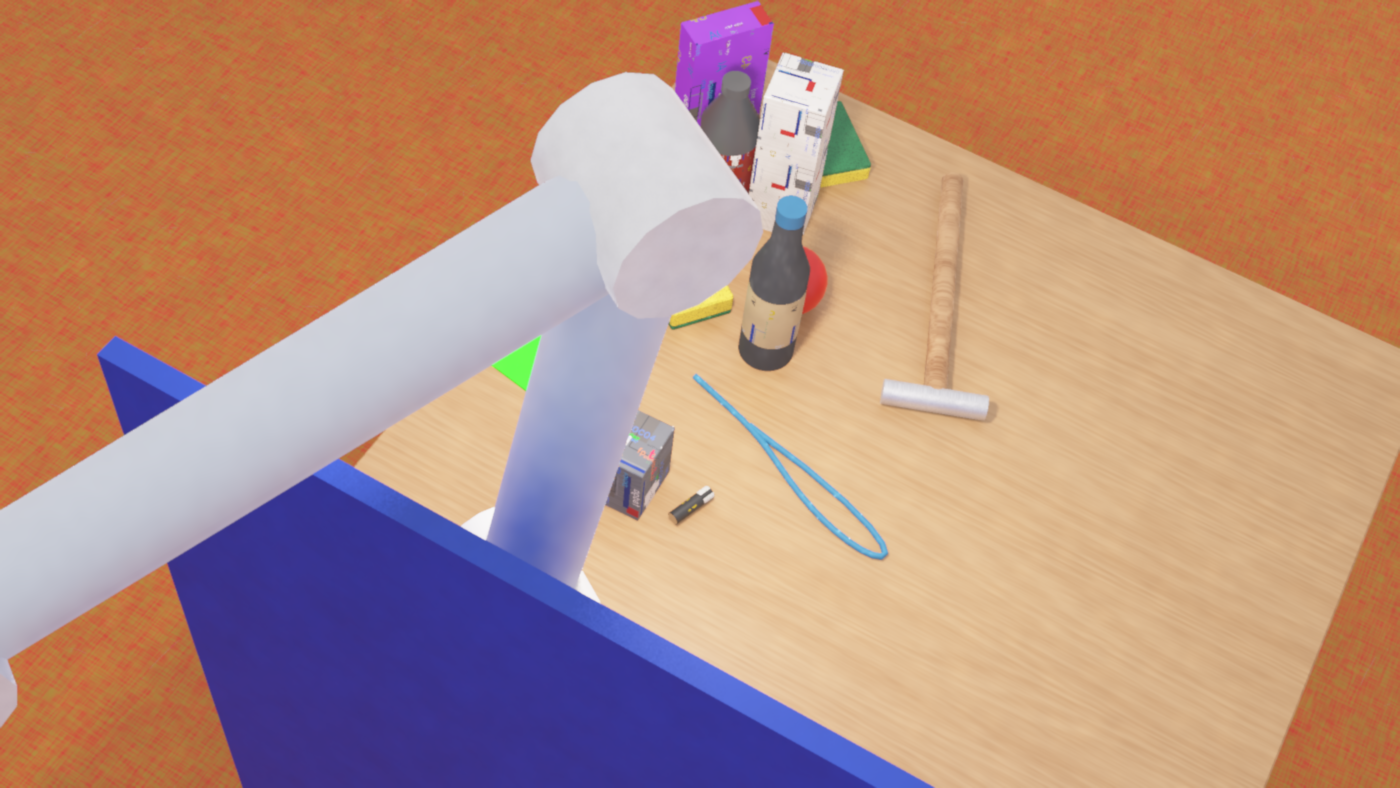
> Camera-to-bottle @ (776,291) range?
5.8 feet
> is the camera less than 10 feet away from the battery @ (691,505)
Yes
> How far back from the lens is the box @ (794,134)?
6.1 feet
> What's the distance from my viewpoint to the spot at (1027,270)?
6.5 feet
